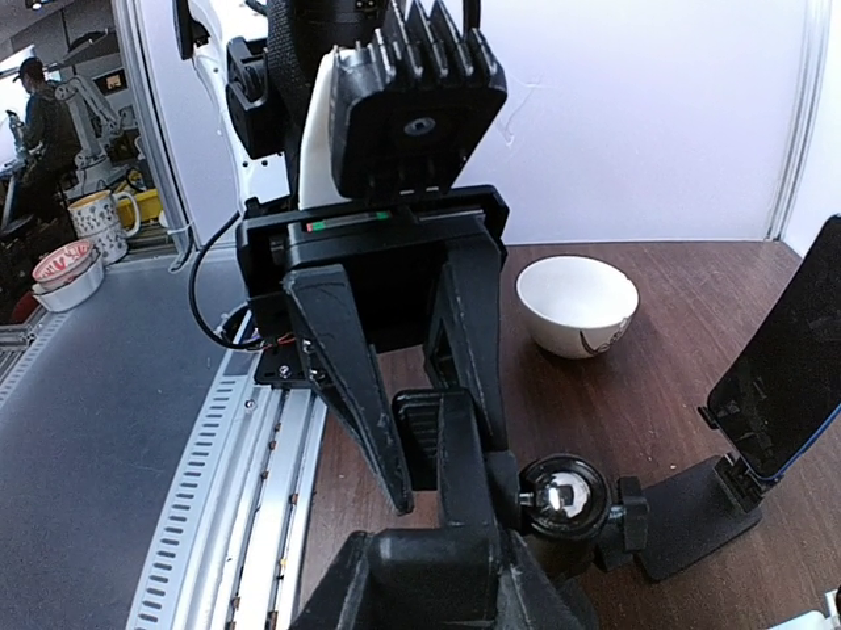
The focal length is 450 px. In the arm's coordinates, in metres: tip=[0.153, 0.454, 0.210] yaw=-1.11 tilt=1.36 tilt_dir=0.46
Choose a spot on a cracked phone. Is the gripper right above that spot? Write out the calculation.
Cracked phone: at (775, 400)
Spot straight below the gripper: (434, 550)
Gap right in the image ≈ 0.190 m
Gap up in the image ≈ 0.083 m
Image right, in the arm's axes = (cos(yaw), sin(yaw)) = (cos(-1.11), sin(-1.11)) = (0.445, -0.896)
Image up, in the arm's axes = (-sin(yaw), cos(yaw)) = (0.896, 0.445)
Move = gap right × image right + gap up × image up = 0.190 × (0.445, -0.896) + 0.083 × (0.896, 0.445) = (0.159, -0.133) m
Goal = tip + move = (0.153, 0.454) + (0.159, -0.133) = (0.312, 0.321) m
Length of the move = √(0.159² + (-0.133)²) = 0.207 m
Lined up (within 0.02 m)? 0.207 ≥ 0.02, so no
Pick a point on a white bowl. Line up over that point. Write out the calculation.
White bowl: at (580, 302)
Spot straight below the gripper: (434, 550)
Gap right in the image ≈ 0.149 m
Gap up in the image ≈ 0.322 m
Image right, in the arm's axes = (cos(yaw), sin(yaw)) = (cos(-1.11), sin(-1.11)) = (0.445, -0.896)
Image up, in the arm's axes = (-sin(yaw), cos(yaw)) = (0.896, 0.445)
Move = gap right × image right + gap up × image up = 0.149 × (0.445, -0.896) + 0.322 × (0.896, 0.445) = (0.355, 0.010) m
Goal = tip + move = (0.153, 0.454) + (0.355, 0.010) = (0.508, 0.464) m
Length of the move = √(0.355² + 0.010²) = 0.355 m
Already lined up (within 0.02 m)? 0.355 ≥ 0.02, so no
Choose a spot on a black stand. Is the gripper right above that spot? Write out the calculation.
Black stand: at (697, 515)
Spot straight below the gripper: (434, 550)
Gap right in the image ≈ 0.188 m
Gap up in the image ≈ 0.083 m
Image right, in the arm's axes = (cos(yaw), sin(yaw)) = (cos(-1.11), sin(-1.11)) = (0.445, -0.896)
Image up, in the arm's axes = (-sin(yaw), cos(yaw)) = (0.896, 0.445)
Move = gap right × image right + gap up × image up = 0.188 × (0.445, -0.896) + 0.083 × (0.896, 0.445) = (0.158, -0.132) m
Goal = tip + move = (0.153, 0.454) + (0.158, -0.132) = (0.311, 0.322) m
Length of the move = √(0.158² + (-0.132)²) = 0.206 m
Lined up (within 0.02 m)? 0.206 ≥ 0.02, so no
